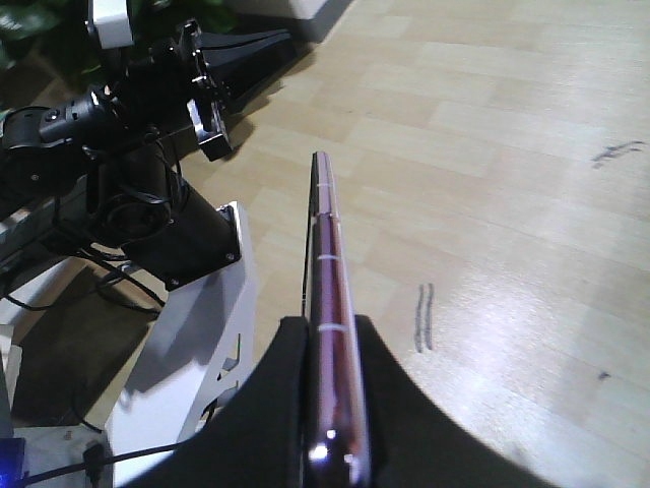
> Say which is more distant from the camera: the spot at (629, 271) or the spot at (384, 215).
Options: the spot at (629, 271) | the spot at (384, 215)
the spot at (384, 215)
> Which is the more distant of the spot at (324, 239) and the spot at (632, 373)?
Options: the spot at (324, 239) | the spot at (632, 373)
the spot at (632, 373)
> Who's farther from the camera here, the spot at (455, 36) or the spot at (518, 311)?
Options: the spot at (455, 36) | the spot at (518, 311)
the spot at (455, 36)
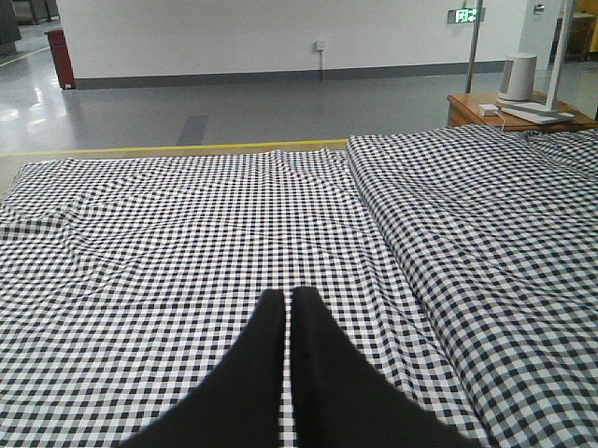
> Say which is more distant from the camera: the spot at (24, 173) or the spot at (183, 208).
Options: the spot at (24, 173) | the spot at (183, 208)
the spot at (24, 173)
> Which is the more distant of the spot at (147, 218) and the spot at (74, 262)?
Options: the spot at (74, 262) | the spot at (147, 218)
the spot at (147, 218)
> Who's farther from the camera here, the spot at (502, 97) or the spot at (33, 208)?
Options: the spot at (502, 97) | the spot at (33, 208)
the spot at (502, 97)
